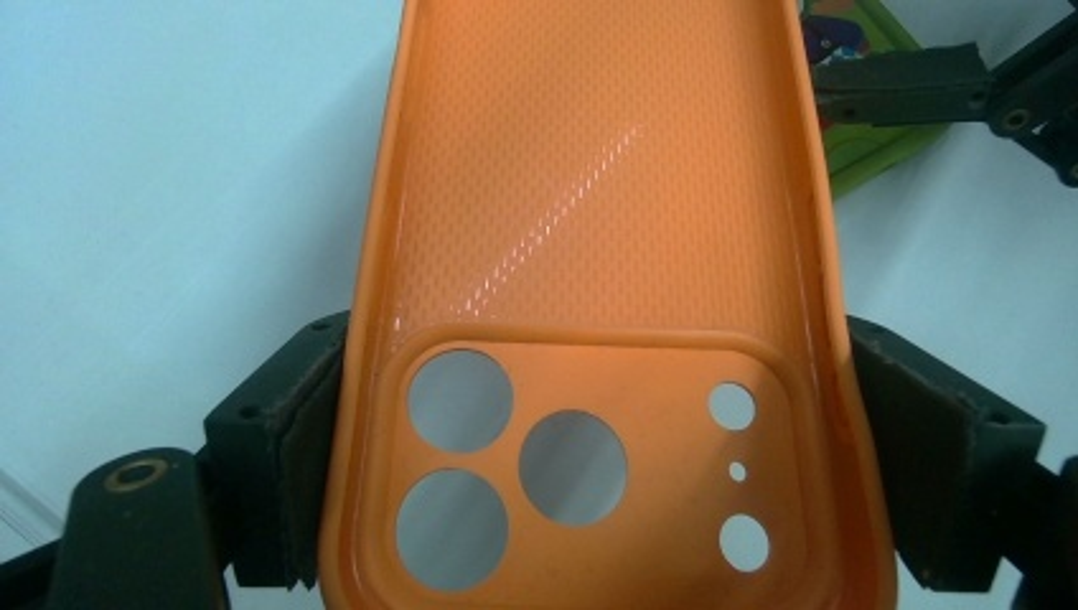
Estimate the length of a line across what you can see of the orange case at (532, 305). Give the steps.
True size ≈ 6.9 cm
Opposite edges: (354, 305), (842, 305)
Size in pixels = 842 − 354 = 488 px
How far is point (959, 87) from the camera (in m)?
0.14
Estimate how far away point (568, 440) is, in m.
0.16
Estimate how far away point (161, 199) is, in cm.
17.6
